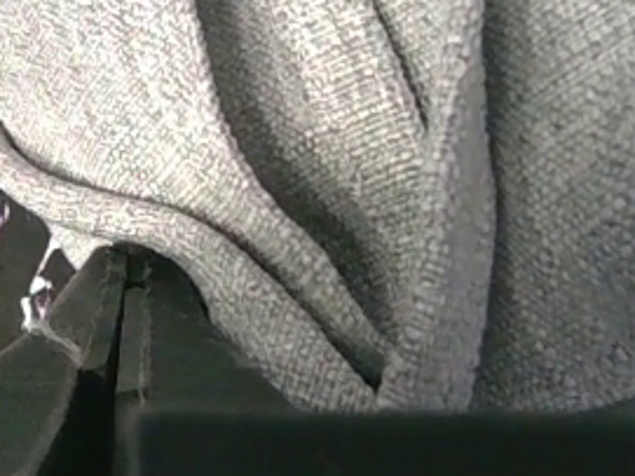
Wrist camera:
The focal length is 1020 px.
Input: How big is the depth gap between the surface at (x=451, y=214) and the surface at (x=514, y=437)? I need it in mm. Use a full sentence.
Output: The depth of the surface at (x=451, y=214) exceeds that of the surface at (x=514, y=437) by 70 millimeters.
Input: Depth to the surface at (x=33, y=48), please. I need it in mm. Use a full sentence.
Output: From the viewpoint of this photo, the surface at (x=33, y=48) is 144 millimeters away.
Input: What's nearer the camera in this picture, the surface at (x=183, y=284) or the surface at (x=619, y=277)? Use a full sentence.
Output: Depth-wise, of the surface at (x=183, y=284) and the surface at (x=619, y=277), the nearer is the surface at (x=619, y=277).
Input: Which is nearer to us in this shot, the surface at (x=333, y=5) or the surface at (x=622, y=451)? Use a full sentence.
Output: Between the surface at (x=622, y=451) and the surface at (x=333, y=5), the nearer to the camera turns out to be the surface at (x=622, y=451).
Input: Give an estimate of the distance between the surface at (x=451, y=214) and the surface at (x=183, y=284). I need it in mm. Use a full sentence.
Output: The surface at (x=451, y=214) and the surface at (x=183, y=284) are 38 millimeters apart.
